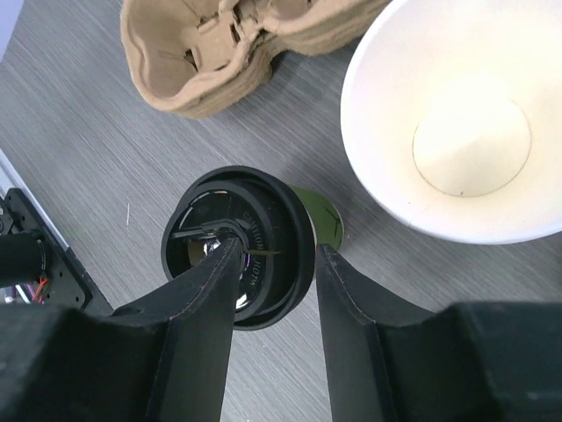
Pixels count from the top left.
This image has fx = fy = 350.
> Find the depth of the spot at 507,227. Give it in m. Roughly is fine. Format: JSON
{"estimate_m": 0.10}
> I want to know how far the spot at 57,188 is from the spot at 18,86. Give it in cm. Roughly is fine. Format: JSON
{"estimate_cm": 16}
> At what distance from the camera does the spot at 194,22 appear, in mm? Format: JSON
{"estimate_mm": 277}
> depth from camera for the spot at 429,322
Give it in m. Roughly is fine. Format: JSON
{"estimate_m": 0.04}
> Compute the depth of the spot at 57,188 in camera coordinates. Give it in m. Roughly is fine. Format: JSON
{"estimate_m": 0.43}
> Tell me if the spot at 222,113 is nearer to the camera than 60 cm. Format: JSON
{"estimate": true}
